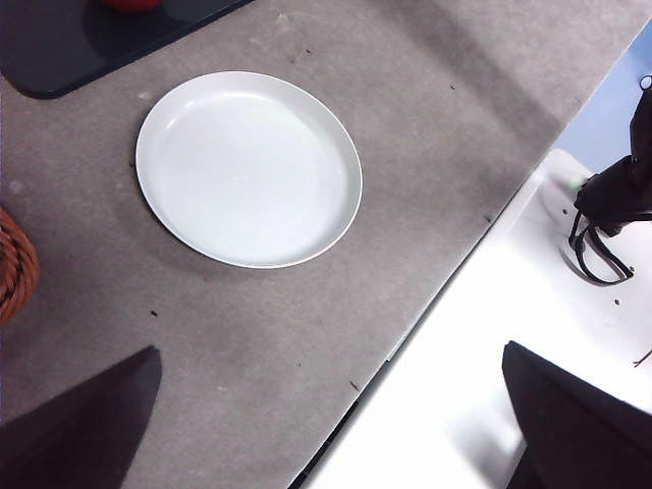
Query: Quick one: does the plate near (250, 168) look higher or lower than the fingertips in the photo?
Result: higher
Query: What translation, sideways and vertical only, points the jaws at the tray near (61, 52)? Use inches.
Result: 8.9 inches to the left / 3.4 inches up
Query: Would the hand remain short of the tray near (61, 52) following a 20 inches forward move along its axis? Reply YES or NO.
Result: NO
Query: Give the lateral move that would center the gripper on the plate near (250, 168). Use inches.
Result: 2.9 inches to the left
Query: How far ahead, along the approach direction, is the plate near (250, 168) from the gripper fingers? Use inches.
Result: 11.6 inches
